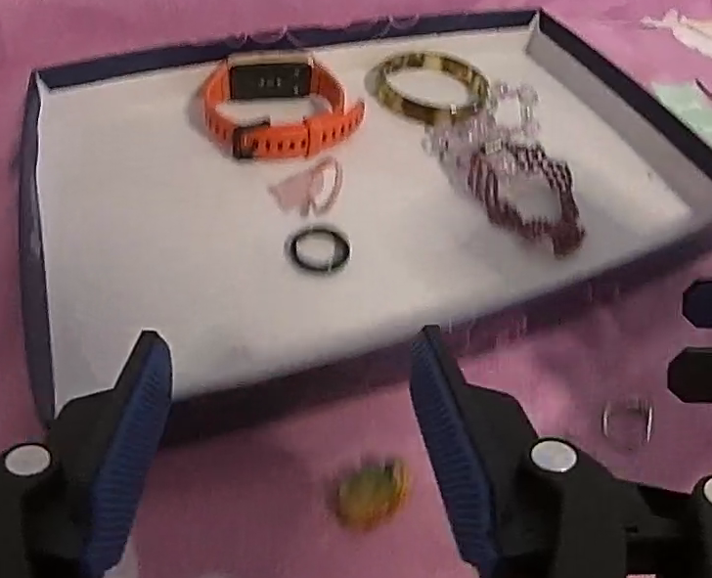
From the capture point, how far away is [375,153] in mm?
267

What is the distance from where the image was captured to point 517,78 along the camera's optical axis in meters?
0.331

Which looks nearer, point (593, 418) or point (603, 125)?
point (593, 418)

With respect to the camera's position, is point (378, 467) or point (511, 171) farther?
point (511, 171)

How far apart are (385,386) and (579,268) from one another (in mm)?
101

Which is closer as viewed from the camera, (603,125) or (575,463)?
(575,463)

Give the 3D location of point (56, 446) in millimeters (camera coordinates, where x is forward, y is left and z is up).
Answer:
(81, 44, -25)

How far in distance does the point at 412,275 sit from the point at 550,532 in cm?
15.6

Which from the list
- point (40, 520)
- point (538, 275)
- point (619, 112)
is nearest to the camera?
point (40, 520)

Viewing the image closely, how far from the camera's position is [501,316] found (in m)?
0.184

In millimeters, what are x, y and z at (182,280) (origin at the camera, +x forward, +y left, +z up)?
(209, 62, 2)

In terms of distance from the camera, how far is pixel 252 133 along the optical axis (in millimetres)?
243

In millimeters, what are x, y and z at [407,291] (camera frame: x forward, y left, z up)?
(219, -19, -1)

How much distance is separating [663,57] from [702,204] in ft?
0.585

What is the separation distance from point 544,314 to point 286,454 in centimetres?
9.6

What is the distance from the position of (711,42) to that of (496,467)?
0.500 meters

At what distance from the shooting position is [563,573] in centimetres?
6.3

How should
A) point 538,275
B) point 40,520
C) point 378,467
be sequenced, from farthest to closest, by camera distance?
point 538,275
point 378,467
point 40,520

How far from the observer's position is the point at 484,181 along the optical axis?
0.827 feet

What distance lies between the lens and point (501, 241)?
0.241 meters

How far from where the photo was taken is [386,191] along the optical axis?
0.252 m

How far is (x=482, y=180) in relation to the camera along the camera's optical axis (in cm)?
25.2

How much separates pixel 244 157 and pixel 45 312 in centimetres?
11.7
